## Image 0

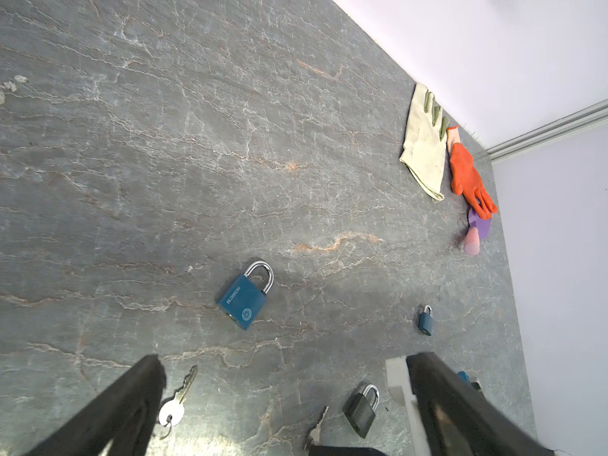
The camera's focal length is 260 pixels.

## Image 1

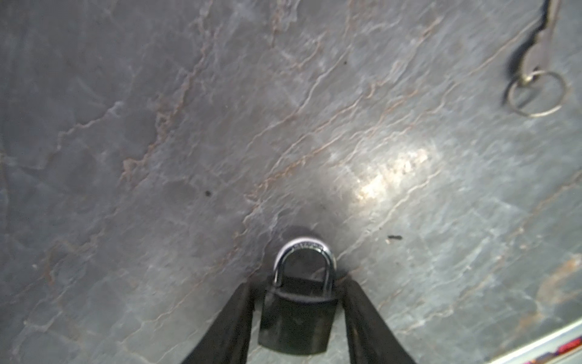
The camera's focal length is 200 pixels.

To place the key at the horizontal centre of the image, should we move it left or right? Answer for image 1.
left
